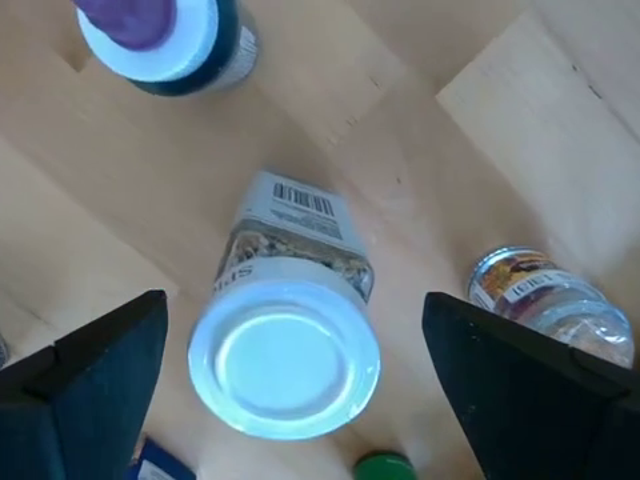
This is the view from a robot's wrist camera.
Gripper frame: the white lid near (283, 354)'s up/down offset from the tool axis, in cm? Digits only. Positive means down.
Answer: +0.3
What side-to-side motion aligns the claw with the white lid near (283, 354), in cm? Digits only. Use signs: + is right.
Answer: -0.5
